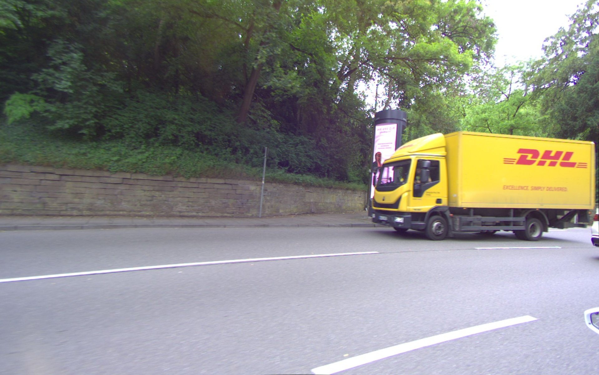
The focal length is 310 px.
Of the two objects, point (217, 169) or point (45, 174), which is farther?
point (217, 169)

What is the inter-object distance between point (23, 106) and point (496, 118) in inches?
1773

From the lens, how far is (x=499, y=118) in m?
39.0

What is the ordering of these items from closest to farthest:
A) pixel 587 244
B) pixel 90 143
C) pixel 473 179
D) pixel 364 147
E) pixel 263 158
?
pixel 587 244 < pixel 473 179 < pixel 90 143 < pixel 263 158 < pixel 364 147

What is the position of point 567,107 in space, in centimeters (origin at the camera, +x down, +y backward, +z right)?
(-697, -2714, 2347)

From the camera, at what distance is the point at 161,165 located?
11.8 metres

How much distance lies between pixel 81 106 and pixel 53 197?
10.5 feet

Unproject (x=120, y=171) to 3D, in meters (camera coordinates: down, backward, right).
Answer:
(-0.64, -11.11, -6.55)

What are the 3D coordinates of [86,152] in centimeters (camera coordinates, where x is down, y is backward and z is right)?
(-126, -1082, -759)

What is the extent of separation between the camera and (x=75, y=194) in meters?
10.4

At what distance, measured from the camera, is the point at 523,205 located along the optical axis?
33.2 feet

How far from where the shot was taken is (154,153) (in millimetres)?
12076

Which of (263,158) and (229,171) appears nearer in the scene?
(229,171)

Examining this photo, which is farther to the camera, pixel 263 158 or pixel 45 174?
pixel 263 158

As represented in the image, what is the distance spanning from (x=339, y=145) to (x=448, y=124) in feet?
48.5

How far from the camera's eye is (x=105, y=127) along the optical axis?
39.9ft

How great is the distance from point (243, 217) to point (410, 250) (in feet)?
21.5

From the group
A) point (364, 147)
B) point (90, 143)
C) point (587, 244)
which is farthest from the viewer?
point (364, 147)

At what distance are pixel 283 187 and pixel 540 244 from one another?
9.82m

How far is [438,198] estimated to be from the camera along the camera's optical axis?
941 cm

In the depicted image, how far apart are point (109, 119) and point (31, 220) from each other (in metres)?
4.89

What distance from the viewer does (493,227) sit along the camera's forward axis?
32.5 ft

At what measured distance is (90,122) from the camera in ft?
36.0
